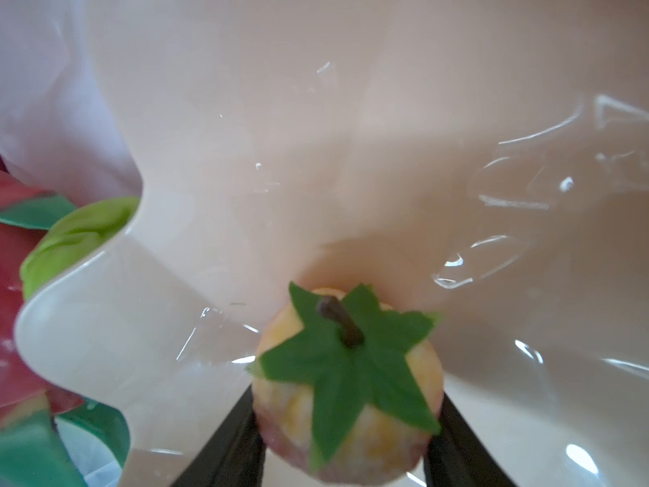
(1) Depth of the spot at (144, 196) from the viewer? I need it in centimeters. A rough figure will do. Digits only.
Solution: 8
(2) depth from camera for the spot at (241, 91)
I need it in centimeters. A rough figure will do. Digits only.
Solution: 7
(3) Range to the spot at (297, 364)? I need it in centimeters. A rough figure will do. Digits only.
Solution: 7
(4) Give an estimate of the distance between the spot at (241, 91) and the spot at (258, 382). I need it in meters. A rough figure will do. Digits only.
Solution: 0.07
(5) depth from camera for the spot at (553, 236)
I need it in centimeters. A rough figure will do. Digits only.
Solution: 6
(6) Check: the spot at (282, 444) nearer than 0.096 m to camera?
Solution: yep
